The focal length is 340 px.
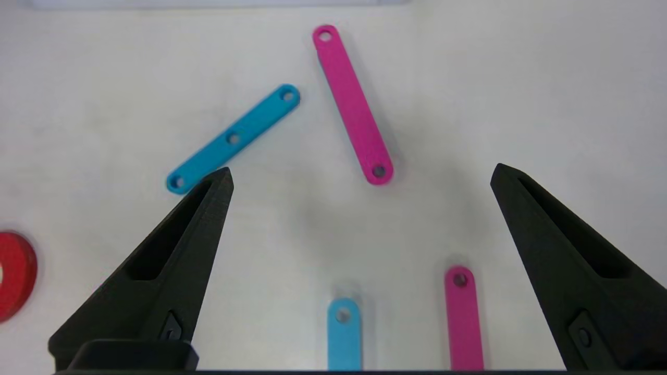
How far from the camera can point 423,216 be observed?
0.745 ft

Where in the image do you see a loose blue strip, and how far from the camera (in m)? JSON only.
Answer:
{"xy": [232, 138], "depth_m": 0.250}

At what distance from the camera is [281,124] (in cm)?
25.3

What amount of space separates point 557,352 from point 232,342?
0.658ft

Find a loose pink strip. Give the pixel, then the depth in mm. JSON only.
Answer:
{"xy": [352, 104], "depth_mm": 237}

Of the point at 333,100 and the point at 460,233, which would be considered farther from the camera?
the point at 333,100

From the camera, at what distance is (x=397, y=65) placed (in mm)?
254

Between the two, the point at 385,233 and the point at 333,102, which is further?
the point at 333,102

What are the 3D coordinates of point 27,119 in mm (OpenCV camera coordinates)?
(-251, -59, 274)

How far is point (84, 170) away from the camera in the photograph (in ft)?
0.848

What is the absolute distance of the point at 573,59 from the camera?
24.3cm

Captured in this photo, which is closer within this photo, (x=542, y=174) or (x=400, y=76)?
(x=542, y=174)

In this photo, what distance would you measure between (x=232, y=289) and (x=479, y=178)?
182 millimetres

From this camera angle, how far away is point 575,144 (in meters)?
0.229

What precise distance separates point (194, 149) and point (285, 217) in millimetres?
89

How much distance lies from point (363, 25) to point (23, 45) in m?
0.293

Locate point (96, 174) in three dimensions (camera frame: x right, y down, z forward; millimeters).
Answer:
(-183, -13, 257)

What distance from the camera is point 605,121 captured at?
0.757 ft

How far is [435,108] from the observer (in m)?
0.244
